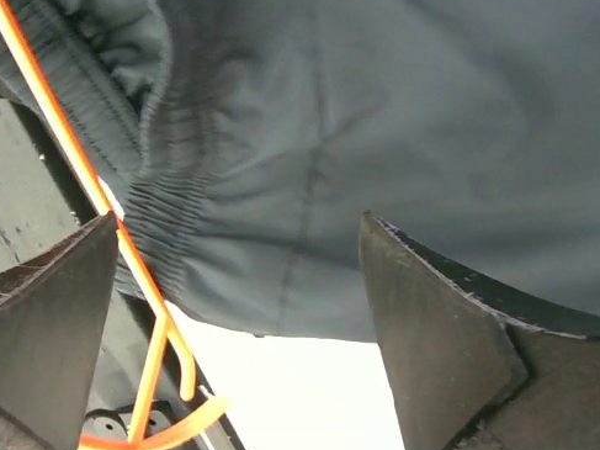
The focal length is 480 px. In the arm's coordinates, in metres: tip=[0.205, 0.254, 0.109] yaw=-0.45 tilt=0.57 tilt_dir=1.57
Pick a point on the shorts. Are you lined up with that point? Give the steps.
Shorts: pixel (381, 49)
Going straight down, the gripper lands at: (292, 135)
Offset right in the image ≈ 0.038 m
Offset up in the image ≈ 0.043 m
Image right, in the arm's axes = (cos(yaw), sin(yaw)) = (cos(-0.45), sin(-0.45)) = (0.900, -0.435)
Image up, in the arm's axes = (-sin(yaw), cos(yaw)) = (0.435, 0.900)
Move = offset right × image right + offset up × image up = 0.038 × (0.900, -0.435) + 0.043 × (0.435, 0.900) = (0.053, 0.022) m
Target = tip + move = (0.205, 0.254) + (0.053, 0.022) = (0.258, 0.276) m
Distance to move = √(0.053² + 0.022²) = 0.057 m
Lined up (within 0.02 m)? 0.057 ≥ 0.02, so no
